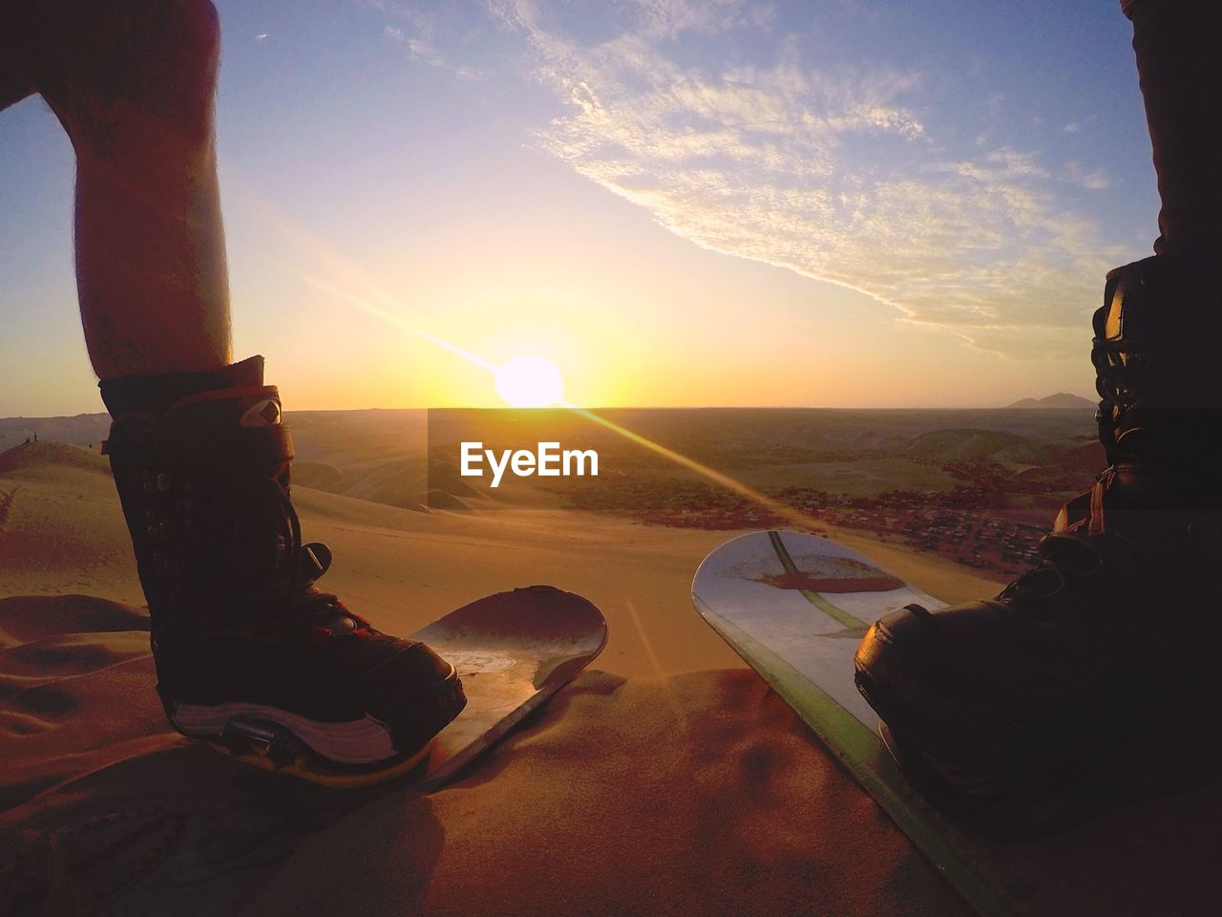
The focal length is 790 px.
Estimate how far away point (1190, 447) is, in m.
0.510
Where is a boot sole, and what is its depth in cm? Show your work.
Pixel: (310, 733)
Edges: (171, 723), (440, 730)
Size in pixels = √((440 - 171)² + (730 - 723)²) = 269 px
Actual size ≈ 19.5 cm
Depth = focal length · actual size / size in pixels = 790 · 19.5 / 269 = 57.3 cm
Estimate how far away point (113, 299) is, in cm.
58.6
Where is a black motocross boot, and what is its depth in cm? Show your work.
Pixel: (256, 585)
Edges: (131, 379), (366, 772)
Size in pixels = √((366 - 131)² + (772 - 379)²) = 458 px
Actual size ≈ 33.9 cm
Depth = focal length · actual size / size in pixels = 790 · 33.9 / 458 = 58.5 cm
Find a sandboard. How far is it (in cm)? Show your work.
Pixel: (492, 685)
Edges: (245, 762), (601, 615)
Size in pixels = √((601 - 245)² + (762 - 615)²) = 385 px
Actual size ≈ 40.6 cm
Depth = focal length · actual size / size in pixels = 790 · 40.6 / 385 = 83.3 cm
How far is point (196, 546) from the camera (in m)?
0.581
